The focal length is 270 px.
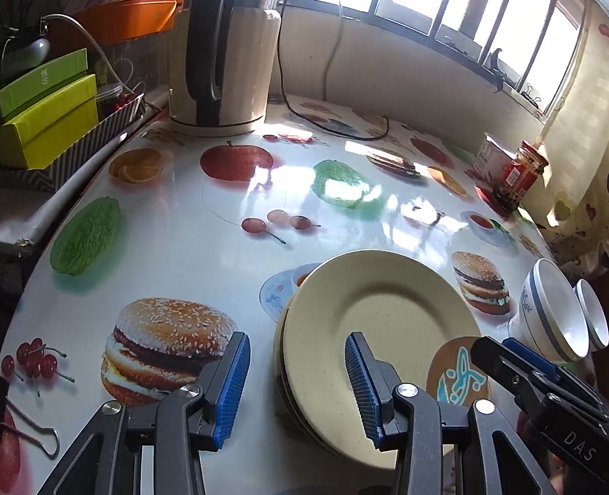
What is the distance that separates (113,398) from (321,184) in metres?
0.271

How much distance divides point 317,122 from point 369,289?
0.331m

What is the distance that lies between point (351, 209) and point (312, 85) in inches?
15.45

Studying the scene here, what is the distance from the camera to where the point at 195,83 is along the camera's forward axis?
21.3cm

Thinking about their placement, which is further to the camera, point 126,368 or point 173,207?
point 173,207

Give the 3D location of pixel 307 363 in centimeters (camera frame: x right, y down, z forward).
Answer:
(0.2, 6.0, 13.1)

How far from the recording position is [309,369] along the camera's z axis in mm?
129

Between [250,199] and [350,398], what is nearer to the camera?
[350,398]

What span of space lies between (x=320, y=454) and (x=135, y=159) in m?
0.336

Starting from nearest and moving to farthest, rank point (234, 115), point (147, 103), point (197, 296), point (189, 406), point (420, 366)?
point (189, 406)
point (420, 366)
point (197, 296)
point (234, 115)
point (147, 103)

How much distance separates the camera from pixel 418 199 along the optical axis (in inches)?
12.62

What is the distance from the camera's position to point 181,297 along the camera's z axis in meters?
0.171

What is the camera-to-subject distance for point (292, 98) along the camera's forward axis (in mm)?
478

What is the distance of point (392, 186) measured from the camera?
0.324 meters

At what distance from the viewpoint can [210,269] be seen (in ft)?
0.625

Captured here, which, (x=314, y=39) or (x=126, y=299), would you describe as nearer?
(x=126, y=299)

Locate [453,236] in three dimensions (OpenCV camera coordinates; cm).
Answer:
(18.1, -1.6, 29.0)

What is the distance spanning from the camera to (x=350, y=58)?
45.9cm

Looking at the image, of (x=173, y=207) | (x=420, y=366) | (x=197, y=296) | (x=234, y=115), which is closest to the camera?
(x=420, y=366)

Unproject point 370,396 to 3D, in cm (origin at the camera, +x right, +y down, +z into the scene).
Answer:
(2.1, 4.6, 7.3)

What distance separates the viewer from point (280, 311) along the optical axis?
18.1 centimetres

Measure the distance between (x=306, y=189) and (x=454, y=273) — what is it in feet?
0.585

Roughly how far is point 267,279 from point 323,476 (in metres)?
0.142
